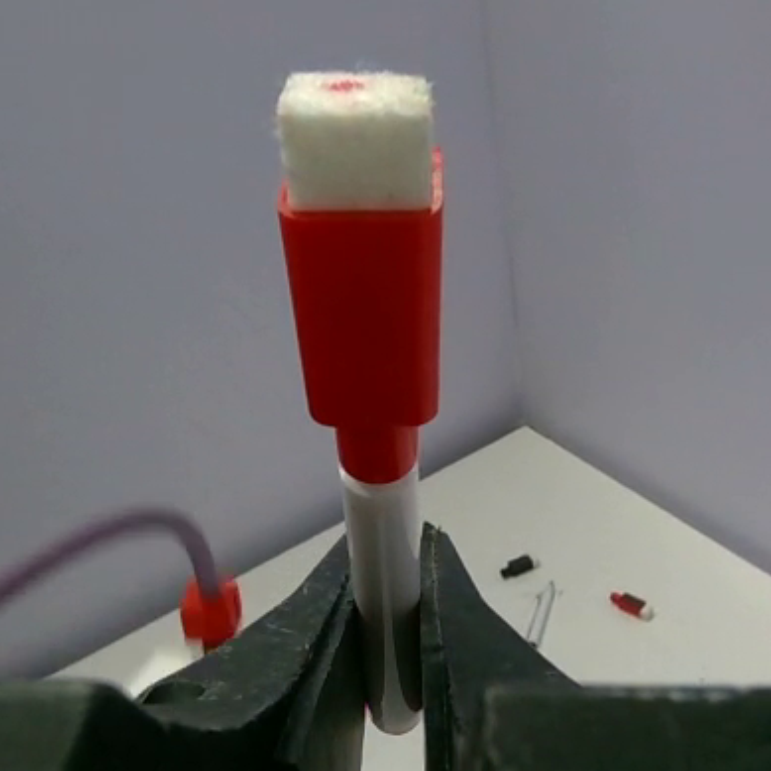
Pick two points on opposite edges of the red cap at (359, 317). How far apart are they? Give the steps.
Real size ≈ 1.3 cm
Opposite edges: (296, 317), (439, 317)
Apparent size = 439 − 296 = 143 px
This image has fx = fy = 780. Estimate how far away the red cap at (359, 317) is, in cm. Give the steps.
Distance from the camera = focal length × real size ÷ apparent size = 780 × 1.3 ÷ 143 = 7.1 cm
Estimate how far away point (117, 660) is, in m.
0.784
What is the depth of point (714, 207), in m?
0.641
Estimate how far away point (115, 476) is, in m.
0.763
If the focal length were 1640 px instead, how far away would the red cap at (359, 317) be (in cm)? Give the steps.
Distance from the camera = focal length × real size ÷ apparent size = 1640 × 1.3 ÷ 143 = 14.9 cm
